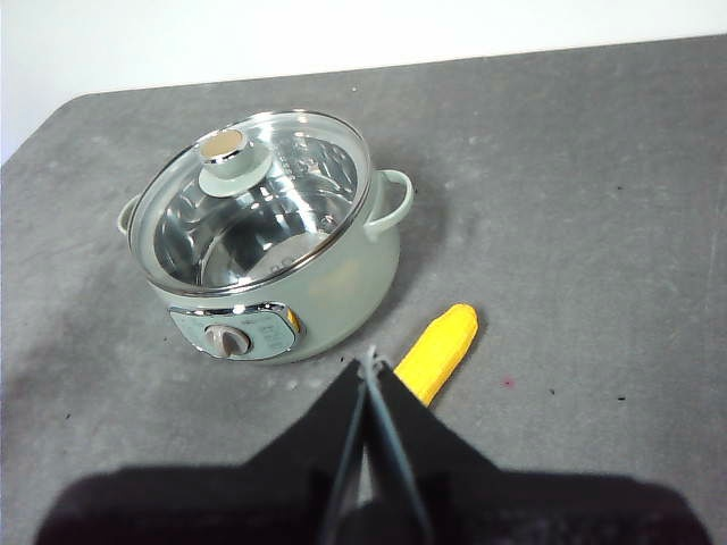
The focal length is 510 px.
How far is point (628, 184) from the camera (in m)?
0.554
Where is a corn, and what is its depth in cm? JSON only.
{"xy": [437, 351], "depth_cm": 44.3}
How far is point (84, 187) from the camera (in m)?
0.800
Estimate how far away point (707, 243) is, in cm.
48.7
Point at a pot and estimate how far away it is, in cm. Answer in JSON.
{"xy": [342, 290], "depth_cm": 45.0}
